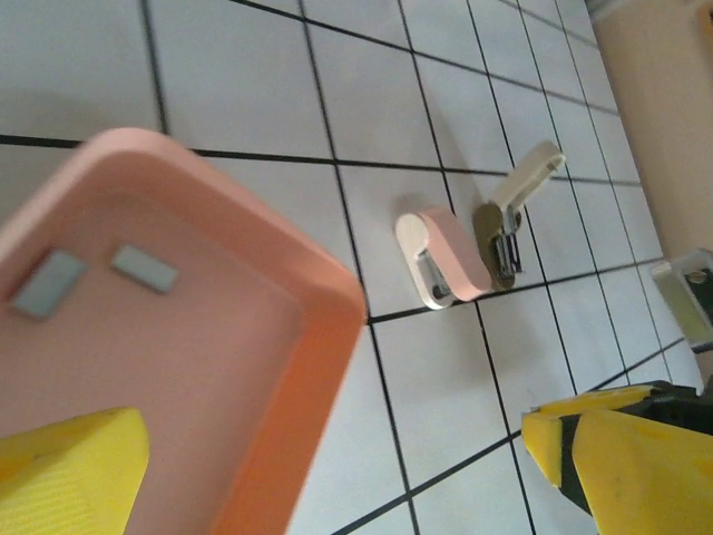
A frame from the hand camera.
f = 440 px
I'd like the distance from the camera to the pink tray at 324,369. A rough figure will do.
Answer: Maybe 20cm.
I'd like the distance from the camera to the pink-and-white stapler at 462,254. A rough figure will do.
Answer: Maybe 27cm.
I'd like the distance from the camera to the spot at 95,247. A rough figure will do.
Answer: Maybe 18cm.
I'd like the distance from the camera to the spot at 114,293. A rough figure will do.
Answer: Maybe 18cm.
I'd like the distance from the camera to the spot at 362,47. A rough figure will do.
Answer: Maybe 31cm.
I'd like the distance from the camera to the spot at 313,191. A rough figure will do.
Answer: Maybe 26cm.
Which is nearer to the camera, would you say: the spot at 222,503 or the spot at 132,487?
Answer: The spot at 132,487, it seems.
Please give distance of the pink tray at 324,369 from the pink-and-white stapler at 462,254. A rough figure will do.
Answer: Straight line: 11cm.
